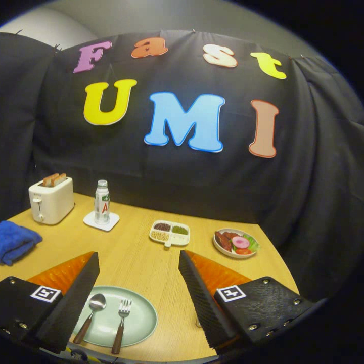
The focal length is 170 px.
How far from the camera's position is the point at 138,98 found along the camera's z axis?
654mm

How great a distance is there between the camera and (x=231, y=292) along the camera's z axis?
0.07m

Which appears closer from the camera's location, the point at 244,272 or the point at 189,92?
the point at 244,272

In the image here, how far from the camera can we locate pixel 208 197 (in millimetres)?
764

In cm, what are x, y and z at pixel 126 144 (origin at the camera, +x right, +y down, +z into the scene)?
(-25.0, -20.3, 71.4)

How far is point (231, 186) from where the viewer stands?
2.431ft

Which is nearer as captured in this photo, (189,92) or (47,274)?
(47,274)

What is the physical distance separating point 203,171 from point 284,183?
1.400 ft

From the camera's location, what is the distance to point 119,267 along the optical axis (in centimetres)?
37.8

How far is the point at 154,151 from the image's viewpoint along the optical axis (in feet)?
2.35

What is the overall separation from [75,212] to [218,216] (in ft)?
2.20

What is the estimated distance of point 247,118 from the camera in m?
0.65

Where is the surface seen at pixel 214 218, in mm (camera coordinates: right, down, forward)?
(165, 201, 799)

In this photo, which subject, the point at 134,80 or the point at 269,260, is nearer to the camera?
the point at 269,260

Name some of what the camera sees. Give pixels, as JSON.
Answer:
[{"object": "plate", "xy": [138, 323]}]

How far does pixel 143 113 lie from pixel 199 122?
0.811 ft

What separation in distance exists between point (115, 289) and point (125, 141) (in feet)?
2.20

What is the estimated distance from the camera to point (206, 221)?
76.0cm
